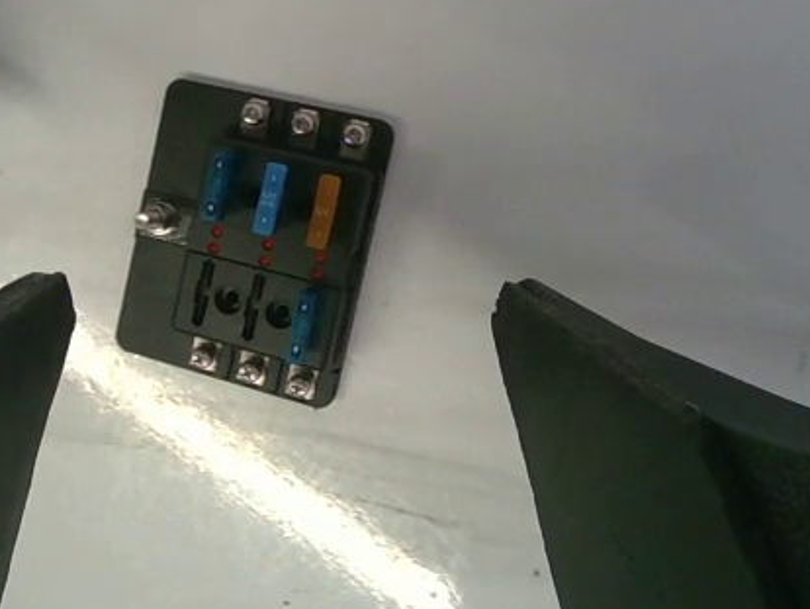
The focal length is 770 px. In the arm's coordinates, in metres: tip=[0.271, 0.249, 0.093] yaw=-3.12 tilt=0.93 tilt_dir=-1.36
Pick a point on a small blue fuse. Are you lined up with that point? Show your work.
Small blue fuse: at (276, 171)
Where the gripper would land if lowered vertically: (332, 273)
Error right in the image ≈ -0.012 m
Error up in the image ≈ 0.026 m
Image right, in the arm's axes = (cos(yaw), sin(yaw)) = (cos(-3.12), sin(-3.12)) = (-1.000, -0.022)
Image up, in the arm's axes = (-sin(yaw), cos(yaw)) = (0.022, -1.000)
Move = error right * image right + error up * image up = -0.012 * (-1.000, -0.022) + 0.026 * (0.022, -1.000) = (0.013, -0.026) m
Target = tip + move = (0.271, 0.249) + (0.013, -0.026) = (0.284, 0.223) m
Distance to move = sqrt(0.013^2 + (-0.026)^2) = 0.029 m
Lined up (within 0.02 m)? 0.029 >= 0.02, so no
